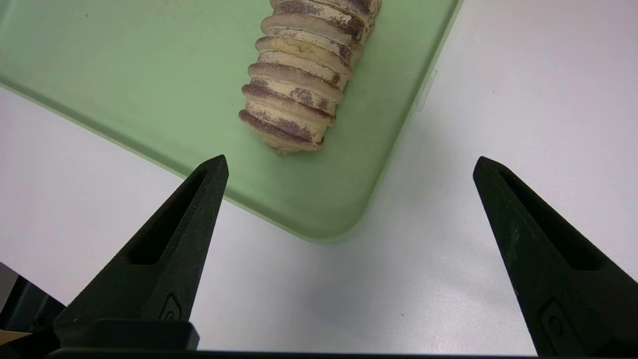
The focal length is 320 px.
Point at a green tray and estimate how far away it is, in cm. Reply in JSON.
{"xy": [131, 65], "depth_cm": 26.5}
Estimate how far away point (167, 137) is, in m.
0.253
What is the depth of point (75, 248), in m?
0.264
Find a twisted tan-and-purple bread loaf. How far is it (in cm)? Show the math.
Pixel: (317, 30)
Edges: (257, 49), (346, 83)
Apparent span = √((346 − 257)² + (83 − 49)²) = 95 px
Actual span ≈ 6.1 cm
Depth = focal length × actual span / apparent span = 320 × 6.1 / 95 = 20.5 cm
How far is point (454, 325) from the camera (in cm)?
20.3
